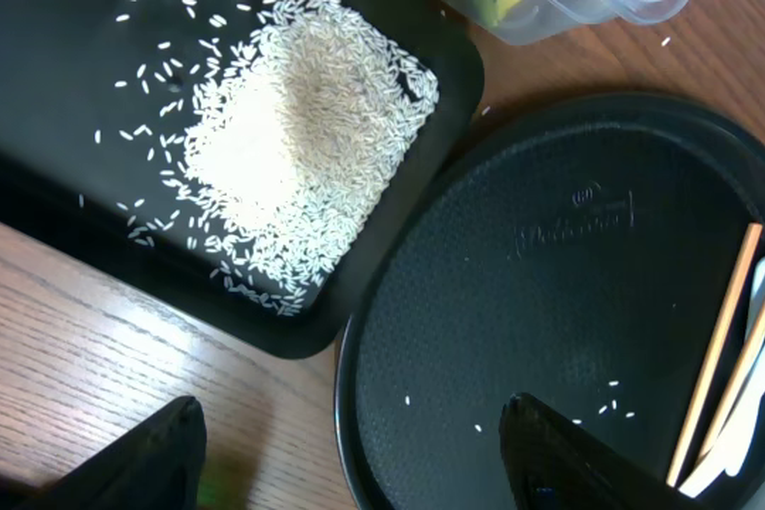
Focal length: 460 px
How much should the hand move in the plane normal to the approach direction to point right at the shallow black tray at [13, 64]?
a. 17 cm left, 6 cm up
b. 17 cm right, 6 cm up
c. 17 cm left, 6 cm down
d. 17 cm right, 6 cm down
a. 17 cm left, 6 cm up
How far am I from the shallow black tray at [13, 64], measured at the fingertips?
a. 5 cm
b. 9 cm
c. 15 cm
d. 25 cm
d. 25 cm
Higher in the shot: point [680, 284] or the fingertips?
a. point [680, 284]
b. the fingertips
a. point [680, 284]
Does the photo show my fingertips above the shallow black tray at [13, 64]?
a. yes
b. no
b. no
